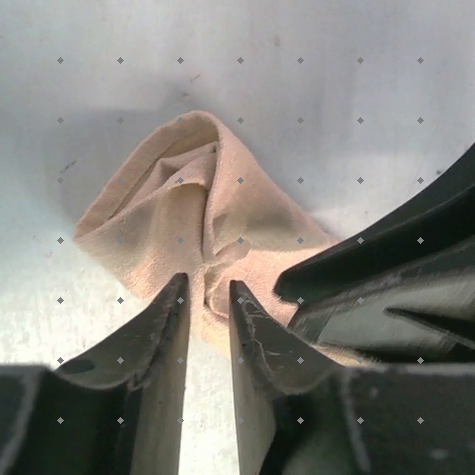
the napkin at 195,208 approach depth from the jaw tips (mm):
33
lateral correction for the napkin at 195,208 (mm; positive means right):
-4
